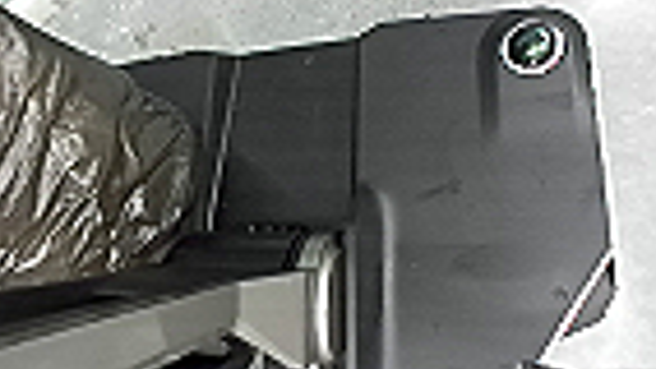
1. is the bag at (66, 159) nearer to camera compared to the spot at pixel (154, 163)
Yep.
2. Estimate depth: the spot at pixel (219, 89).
Maybe 50.6 cm.
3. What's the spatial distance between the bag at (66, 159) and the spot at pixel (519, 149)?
roughly 36.5 cm
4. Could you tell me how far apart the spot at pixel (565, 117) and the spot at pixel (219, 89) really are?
approx 37.6 cm
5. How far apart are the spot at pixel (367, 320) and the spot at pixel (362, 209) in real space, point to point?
10.6 cm
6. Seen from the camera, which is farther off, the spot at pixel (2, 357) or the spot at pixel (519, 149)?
It would be the spot at pixel (519, 149).
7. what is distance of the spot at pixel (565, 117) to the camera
It's roughly 38.0 cm from the lens.
